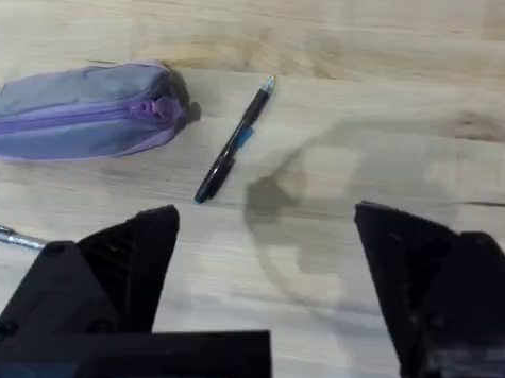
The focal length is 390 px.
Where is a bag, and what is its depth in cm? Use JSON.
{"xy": [93, 112], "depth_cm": 30.8}
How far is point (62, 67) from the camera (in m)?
0.41
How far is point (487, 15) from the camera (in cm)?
35.3
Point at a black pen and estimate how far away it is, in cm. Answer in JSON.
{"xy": [220, 169], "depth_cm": 38.5}
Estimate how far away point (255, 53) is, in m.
0.38
